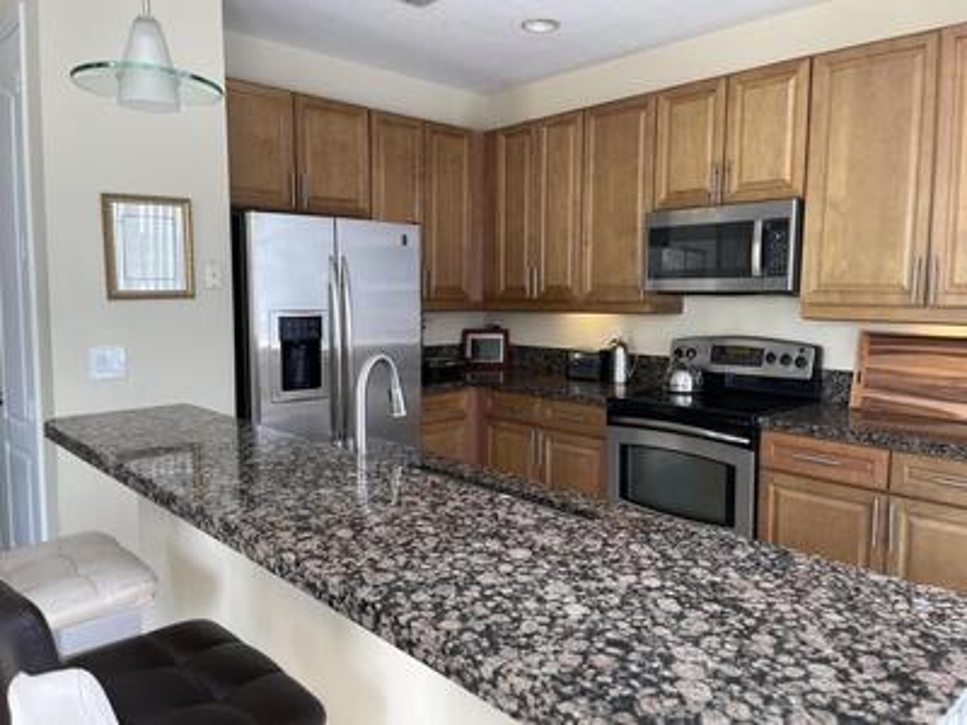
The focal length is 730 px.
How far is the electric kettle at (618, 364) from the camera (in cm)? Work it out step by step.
Endpoints: (614, 338), (621, 385)
Physical size ~ 27.4 cm
Size in pixels = sqrt((621 - 614)**2 + (385 - 338)**2) = 48 px
Distance = focal length * physical size / size in pixels = 730 * 27.4 / 48 = 416.7 cm
